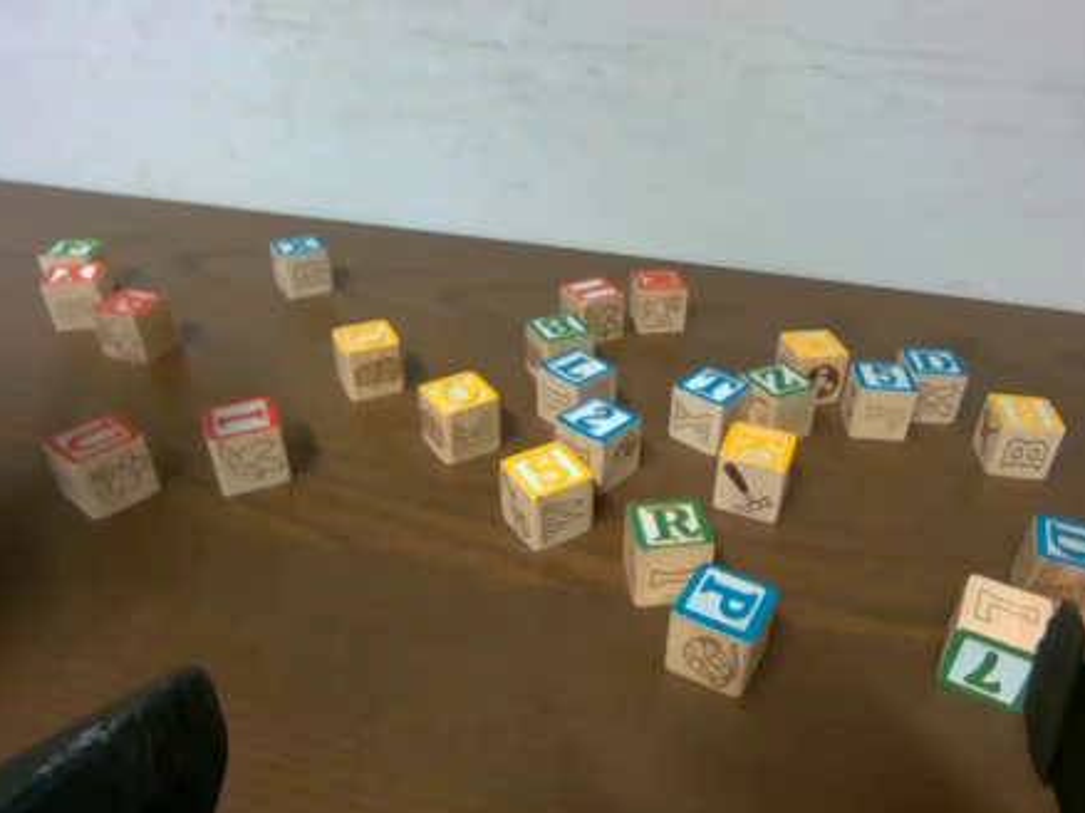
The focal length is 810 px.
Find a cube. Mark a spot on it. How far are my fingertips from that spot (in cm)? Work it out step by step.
Where the fingertips would meet: at (616, 737), depth ~ 9.5 cm
Cube: at (722, 608), depth ~ 27.8 cm
Forward = object depth - fingertip depth = 27.8 - 9.5 = 18.3 cm
Right of the fingertips ~ 3.6 cm
Down from the fingertips ~ 2.3 cm
Distance = sqrt(forward**2 + right**2 + down**2) = sqrt(18.3**2 + 3.6**2 + 2.3**2) = 18.8 cm
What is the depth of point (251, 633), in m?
0.298
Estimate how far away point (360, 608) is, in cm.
31.1
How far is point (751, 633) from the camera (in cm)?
27.0
